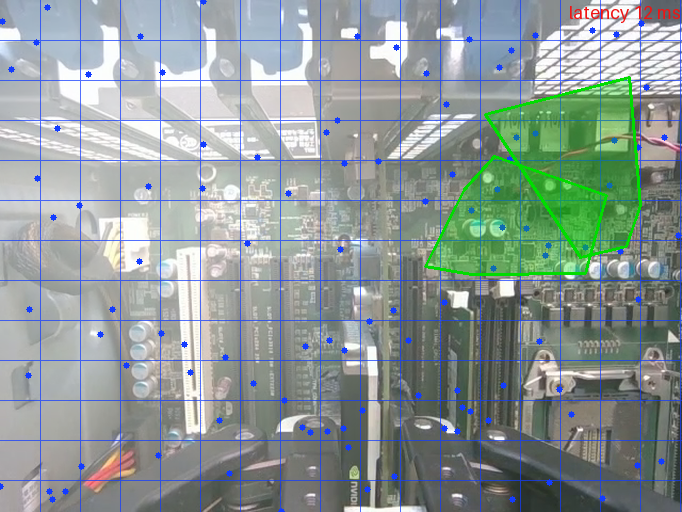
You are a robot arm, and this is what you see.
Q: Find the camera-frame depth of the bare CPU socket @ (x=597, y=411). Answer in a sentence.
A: The bare CPU socket @ (x=597, y=411) has a depth from the camera of 0.209 m.
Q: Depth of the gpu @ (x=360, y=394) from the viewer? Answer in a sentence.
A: Along the camera's viewing axis, the gpu @ (x=360, y=394) is 0.134 m out.
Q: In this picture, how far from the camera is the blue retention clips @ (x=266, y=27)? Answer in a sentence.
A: Measured from the camera, the blue retention clips @ (x=266, y=27) are 0.076 m away.
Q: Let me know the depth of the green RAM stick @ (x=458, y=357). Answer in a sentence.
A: Relative to the camera, the green RAM stick @ (x=458, y=357) sits at a depth of 0.186 m.
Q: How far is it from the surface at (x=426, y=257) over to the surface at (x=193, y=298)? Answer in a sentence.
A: The surface at (x=426, y=257) and the surface at (x=193, y=298) are 0.110 m apart.
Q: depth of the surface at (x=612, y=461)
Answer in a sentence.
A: Seen from the camera, the surface at (x=612, y=461) lies at a depth of 0.212 m.
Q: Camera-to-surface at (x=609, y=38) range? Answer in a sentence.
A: The distance from the camera to the surface at (x=609, y=38) comes out to 0.108 m.
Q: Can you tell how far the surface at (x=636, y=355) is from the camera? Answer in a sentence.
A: The range from the camera to the surface at (x=636, y=355) is 0.209 m.
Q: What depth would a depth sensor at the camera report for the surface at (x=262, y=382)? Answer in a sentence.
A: Looking through the camera, the surface at (x=262, y=382) is about 0.205 m away.
